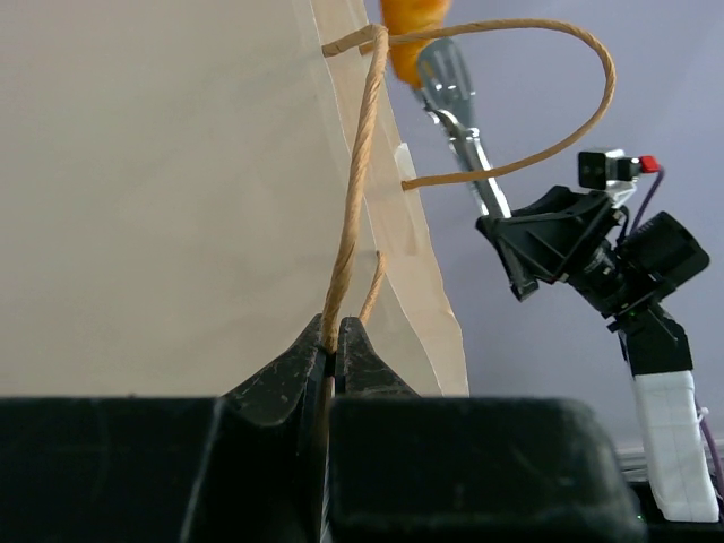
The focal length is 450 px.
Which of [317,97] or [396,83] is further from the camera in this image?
[396,83]

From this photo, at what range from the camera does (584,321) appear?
31.45 inches

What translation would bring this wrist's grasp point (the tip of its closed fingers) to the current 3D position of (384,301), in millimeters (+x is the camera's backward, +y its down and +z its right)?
(-32, -6, 18)

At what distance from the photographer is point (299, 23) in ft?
0.484

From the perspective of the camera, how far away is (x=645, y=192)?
68.7 cm

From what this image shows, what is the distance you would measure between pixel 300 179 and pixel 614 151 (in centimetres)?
42.4

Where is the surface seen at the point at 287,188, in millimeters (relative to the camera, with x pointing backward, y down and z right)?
(-171, -34, -25)

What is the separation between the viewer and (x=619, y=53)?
638 mm

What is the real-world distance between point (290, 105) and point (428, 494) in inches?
5.89

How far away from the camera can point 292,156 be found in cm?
16.4

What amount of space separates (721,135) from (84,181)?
2.673 feet

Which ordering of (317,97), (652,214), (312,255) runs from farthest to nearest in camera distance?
(652,214), (312,255), (317,97)

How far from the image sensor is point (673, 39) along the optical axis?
2.021 feet

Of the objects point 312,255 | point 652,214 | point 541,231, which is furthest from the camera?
point 652,214

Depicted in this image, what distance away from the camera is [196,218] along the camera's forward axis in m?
0.189

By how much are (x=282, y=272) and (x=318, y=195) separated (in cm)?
4.2

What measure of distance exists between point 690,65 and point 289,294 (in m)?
0.728

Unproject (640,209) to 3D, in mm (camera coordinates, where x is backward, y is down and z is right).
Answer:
(-667, -100, 436)

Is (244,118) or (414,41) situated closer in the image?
(244,118)

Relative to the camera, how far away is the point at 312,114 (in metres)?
0.157

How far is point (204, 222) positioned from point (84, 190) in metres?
0.053

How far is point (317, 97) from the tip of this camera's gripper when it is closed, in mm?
79

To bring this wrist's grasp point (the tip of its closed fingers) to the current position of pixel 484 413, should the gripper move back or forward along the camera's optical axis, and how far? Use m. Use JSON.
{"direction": "back", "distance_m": 0.116}

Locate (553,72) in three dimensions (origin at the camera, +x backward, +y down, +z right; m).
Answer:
(-0.673, -0.310, 0.306)

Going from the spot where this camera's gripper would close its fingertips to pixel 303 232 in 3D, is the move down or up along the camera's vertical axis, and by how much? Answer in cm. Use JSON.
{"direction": "up", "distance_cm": 3.4}

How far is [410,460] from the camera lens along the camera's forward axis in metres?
0.032
